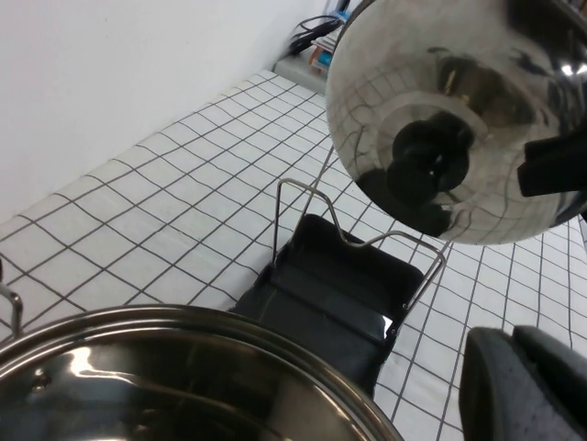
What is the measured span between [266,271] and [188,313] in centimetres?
28.0

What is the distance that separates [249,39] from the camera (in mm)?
848

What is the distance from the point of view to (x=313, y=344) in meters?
0.529

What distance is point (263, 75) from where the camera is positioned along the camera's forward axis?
3.549 ft

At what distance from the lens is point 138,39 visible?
1.855 feet

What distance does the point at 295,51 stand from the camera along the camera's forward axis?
1.096 metres

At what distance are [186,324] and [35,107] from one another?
279 millimetres

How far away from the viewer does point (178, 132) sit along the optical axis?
79.0 centimetres

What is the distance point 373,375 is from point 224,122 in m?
0.492

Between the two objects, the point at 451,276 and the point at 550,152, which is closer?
the point at 550,152

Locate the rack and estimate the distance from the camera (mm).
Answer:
[326,298], 586 mm

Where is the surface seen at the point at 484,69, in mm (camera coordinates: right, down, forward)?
(106, -87, 305)

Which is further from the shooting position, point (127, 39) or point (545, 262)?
point (545, 262)

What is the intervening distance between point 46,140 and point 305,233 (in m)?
0.271

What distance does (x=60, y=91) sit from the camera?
495mm

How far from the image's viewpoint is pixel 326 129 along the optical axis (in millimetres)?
972

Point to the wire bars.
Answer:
(313, 190)

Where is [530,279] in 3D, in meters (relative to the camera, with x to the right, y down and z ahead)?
(0.329, 0.071, 0.764)

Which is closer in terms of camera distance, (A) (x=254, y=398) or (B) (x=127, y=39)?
(A) (x=254, y=398)
